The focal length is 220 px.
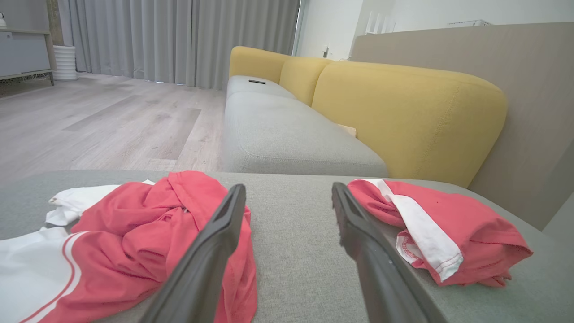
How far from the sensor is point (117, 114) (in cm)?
166.1

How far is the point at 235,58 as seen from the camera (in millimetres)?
2608

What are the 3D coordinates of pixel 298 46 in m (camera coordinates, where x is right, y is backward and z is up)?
(0.163, -3.131, 1.798)

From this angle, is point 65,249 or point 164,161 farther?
point 164,161

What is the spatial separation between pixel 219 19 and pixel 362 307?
378.5 centimetres

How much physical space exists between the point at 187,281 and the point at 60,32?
142.00 inches

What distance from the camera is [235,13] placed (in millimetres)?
3053

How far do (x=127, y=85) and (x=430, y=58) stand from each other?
313.3 cm

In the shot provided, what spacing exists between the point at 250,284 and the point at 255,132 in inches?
23.75

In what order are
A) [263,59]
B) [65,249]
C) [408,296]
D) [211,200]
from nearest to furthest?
[408,296], [65,249], [211,200], [263,59]

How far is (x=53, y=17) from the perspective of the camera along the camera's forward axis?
6.877 feet

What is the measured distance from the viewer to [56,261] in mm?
183

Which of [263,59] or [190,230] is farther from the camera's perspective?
[263,59]

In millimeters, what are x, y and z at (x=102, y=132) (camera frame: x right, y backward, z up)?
(-1163, -1339, 246)

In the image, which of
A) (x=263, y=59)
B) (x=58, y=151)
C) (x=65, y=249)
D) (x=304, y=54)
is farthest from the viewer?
(x=304, y=54)

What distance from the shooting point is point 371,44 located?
5.023ft

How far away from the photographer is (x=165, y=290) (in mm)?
58

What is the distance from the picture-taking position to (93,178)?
358 millimetres

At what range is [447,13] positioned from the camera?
49.17 inches

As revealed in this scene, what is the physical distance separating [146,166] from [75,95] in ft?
5.36

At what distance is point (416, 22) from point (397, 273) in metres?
1.96

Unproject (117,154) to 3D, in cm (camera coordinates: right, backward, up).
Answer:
(-90.2, -114.1, 9.3)
